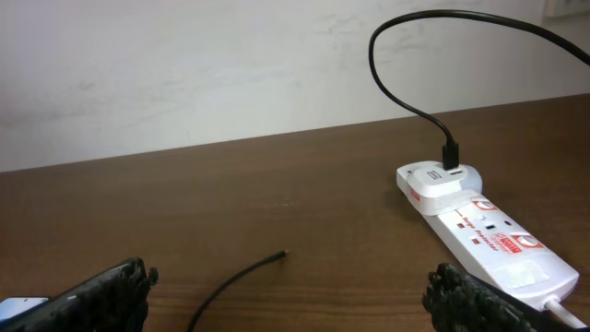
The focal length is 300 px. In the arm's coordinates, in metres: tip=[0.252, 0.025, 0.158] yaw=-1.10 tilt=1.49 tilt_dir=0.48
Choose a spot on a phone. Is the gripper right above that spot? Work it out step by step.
Phone: pixel (15, 305)
Where the gripper would land: below the image
Gap right in the image ≈ -0.358 m
Gap up in the image ≈ 0.153 m
Image right, in the arm's axes = (cos(yaw), sin(yaw)) = (cos(-1.10), sin(-1.10)) = (0.454, -0.891)
Image up, in the arm's axes = (-sin(yaw), cos(yaw)) = (0.891, 0.454)
Move = gap right * image right + gap up * image up = -0.358 * (0.454, -0.891) + 0.153 * (0.891, 0.454) = (-0.026, 0.388) m
New position = tip + move = (0.252, 0.025) + (-0.026, 0.388) = (0.226, 0.413) m
Length of the move = sqrt((-0.026)^2 + 0.388^2) = 0.389 m
Lined up (within 0.02 m)? 0.389 >= 0.02, so no
